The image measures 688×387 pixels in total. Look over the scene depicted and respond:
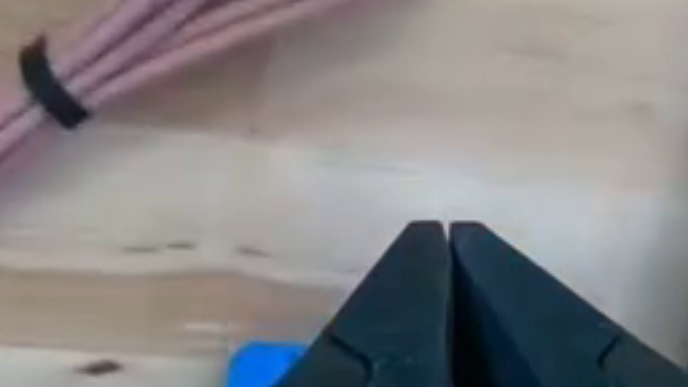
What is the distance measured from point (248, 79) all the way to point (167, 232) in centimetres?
3.2

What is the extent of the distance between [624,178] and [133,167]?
0.093m

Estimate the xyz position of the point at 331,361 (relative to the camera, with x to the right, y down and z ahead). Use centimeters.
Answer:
(-0.1, 1.3, 7.1)

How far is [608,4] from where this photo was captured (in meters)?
0.157

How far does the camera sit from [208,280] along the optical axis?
0.164 meters

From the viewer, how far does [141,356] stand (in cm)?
16.7

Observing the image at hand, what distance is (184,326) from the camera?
0.166 metres

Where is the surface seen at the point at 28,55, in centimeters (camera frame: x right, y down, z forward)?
(-4.9, -2.2, 13.4)

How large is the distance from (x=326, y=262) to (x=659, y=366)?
0.102 m

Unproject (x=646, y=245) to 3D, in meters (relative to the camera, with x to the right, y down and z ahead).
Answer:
(0.061, 0.010, 0.176)

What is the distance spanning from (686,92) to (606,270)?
39mm

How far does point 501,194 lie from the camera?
168mm

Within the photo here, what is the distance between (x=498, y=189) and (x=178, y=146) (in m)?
0.061

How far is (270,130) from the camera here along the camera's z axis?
15.5 cm

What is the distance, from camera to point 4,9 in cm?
13.9

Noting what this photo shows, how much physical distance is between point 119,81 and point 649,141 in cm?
10.0

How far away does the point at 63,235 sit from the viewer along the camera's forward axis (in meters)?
0.155

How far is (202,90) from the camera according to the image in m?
0.149
